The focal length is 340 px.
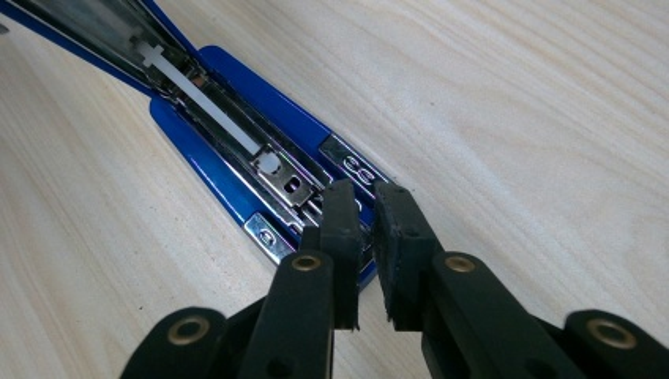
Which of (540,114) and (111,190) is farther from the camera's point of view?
(111,190)

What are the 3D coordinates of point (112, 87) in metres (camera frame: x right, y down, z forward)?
(-0.121, -0.055, 0.186)

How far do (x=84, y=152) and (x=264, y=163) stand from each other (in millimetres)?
113

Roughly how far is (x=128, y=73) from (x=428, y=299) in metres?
0.126

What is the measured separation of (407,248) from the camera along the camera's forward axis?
0.240ft

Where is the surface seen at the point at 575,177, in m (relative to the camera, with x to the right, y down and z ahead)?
(0.098, -0.005, 0.138)

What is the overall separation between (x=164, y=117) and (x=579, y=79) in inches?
7.32

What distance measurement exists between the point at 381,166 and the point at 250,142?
0.057 metres

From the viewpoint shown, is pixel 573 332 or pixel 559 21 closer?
pixel 573 332

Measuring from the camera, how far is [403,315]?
78mm

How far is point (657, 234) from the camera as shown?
0.128m

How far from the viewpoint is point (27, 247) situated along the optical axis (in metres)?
0.168

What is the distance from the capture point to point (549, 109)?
0.482 feet

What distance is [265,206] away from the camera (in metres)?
0.130

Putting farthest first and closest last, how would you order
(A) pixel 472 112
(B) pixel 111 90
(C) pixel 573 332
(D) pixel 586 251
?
(B) pixel 111 90
(A) pixel 472 112
(D) pixel 586 251
(C) pixel 573 332

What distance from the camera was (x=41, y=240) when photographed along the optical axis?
16.8 cm

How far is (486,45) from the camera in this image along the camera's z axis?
0.523 feet
